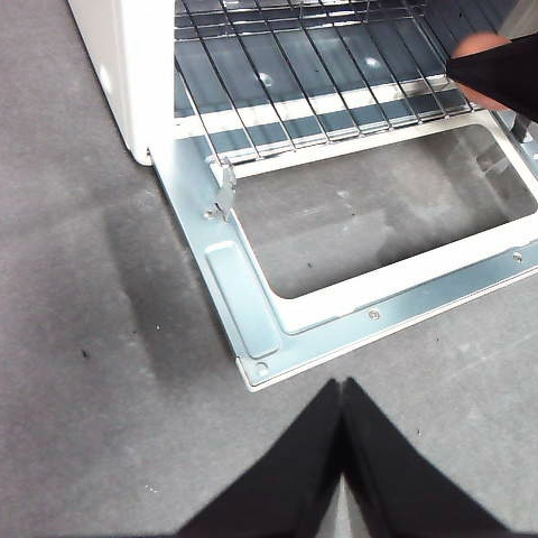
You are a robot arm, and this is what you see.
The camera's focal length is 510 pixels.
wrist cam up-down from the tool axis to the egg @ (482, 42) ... Up: 10 cm
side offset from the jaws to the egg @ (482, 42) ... Right: 10 cm
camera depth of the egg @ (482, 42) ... 37 cm
